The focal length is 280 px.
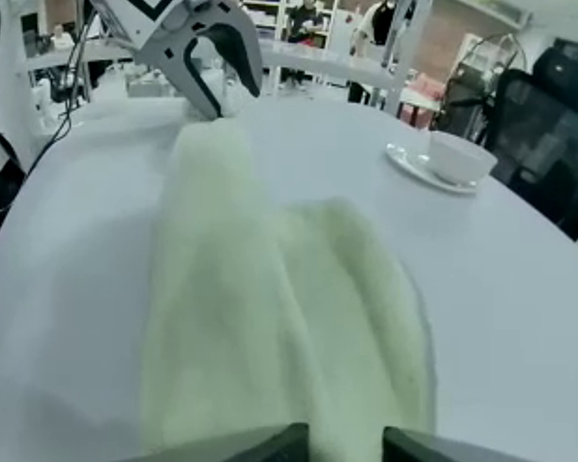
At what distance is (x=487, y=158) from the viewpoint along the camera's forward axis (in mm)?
335

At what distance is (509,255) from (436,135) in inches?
7.89

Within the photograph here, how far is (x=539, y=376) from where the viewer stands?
13.7 cm

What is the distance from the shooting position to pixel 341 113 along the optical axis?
21.65 inches

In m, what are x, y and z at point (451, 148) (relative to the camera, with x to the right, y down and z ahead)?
(0.201, -0.113, 0.324)

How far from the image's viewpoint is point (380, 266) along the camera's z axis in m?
0.198

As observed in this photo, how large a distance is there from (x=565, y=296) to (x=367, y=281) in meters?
0.240

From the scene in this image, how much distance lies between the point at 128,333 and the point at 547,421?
281 mm

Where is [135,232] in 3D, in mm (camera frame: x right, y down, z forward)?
(-126, -2, 227)

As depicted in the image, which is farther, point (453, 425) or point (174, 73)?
point (174, 73)

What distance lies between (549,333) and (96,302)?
0.355 m

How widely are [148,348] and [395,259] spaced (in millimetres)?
188

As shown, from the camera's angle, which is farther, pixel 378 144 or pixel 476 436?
pixel 378 144

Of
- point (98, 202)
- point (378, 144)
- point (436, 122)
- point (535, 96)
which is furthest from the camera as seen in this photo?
point (436, 122)

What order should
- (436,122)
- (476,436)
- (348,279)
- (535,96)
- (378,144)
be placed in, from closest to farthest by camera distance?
(476,436) → (348,279) → (378,144) → (535,96) → (436,122)

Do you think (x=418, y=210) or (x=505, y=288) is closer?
(x=505, y=288)

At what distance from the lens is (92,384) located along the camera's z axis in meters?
0.129

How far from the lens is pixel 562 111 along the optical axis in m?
0.678

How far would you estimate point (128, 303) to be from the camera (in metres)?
0.174

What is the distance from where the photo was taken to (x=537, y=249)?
10.55 inches

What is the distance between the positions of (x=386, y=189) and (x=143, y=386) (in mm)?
299

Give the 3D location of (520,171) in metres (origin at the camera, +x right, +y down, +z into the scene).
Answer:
(0.789, -0.251, 0.796)

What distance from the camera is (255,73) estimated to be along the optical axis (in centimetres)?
31.0
